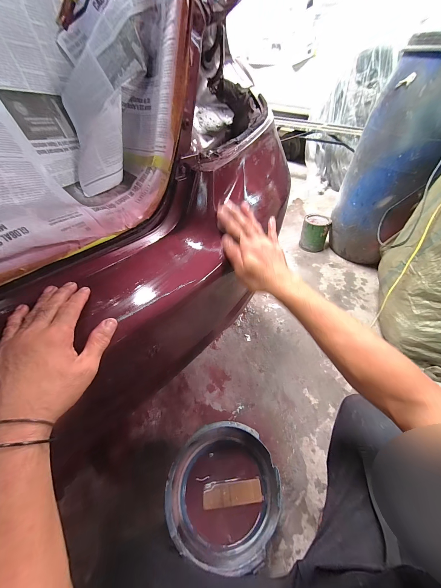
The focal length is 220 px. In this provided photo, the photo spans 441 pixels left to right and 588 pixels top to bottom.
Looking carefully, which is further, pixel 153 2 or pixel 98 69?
pixel 98 69

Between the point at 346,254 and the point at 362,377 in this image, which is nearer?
the point at 362,377

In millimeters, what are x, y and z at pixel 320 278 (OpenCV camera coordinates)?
(588, -89, 1307)

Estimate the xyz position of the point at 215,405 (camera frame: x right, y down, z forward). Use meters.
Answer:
(-0.020, 0.418, 0.836)

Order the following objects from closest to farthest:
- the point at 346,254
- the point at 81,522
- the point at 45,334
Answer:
the point at 45,334 < the point at 81,522 < the point at 346,254

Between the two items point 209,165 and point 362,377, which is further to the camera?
point 209,165

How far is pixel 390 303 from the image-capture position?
93.2 cm

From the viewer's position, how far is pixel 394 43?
1312 millimetres

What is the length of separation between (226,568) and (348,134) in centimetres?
231.1

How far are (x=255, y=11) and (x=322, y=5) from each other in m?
0.522

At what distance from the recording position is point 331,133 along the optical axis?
68.54 inches

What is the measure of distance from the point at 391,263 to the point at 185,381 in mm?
1025

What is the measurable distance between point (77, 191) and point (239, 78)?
513 mm

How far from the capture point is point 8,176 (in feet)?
1.067

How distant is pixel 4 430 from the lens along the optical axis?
0.204 m

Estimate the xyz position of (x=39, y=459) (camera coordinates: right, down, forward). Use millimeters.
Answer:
(-172, 157, 212)

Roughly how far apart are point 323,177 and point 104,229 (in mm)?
2220

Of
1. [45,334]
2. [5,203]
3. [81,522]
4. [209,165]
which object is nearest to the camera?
[45,334]

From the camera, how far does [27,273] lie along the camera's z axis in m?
0.308

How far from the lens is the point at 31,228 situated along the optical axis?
31.7cm

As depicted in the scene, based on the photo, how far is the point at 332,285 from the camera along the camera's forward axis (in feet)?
4.131

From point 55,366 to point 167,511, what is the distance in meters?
0.455

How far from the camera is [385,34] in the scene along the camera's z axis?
1318mm
